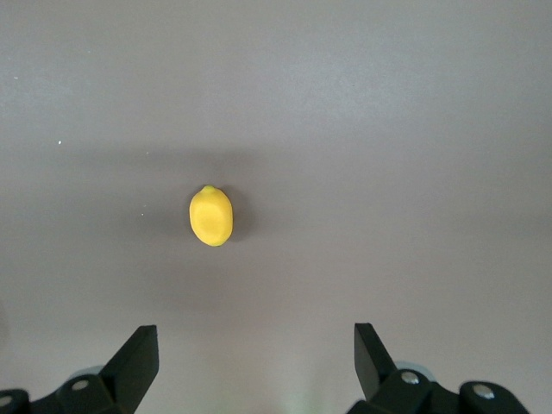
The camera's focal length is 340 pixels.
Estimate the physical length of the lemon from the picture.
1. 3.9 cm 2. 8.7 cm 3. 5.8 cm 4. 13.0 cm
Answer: 2.
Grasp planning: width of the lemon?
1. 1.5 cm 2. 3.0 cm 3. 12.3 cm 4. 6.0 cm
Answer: 4.
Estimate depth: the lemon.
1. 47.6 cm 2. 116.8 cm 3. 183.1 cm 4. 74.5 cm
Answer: 1.
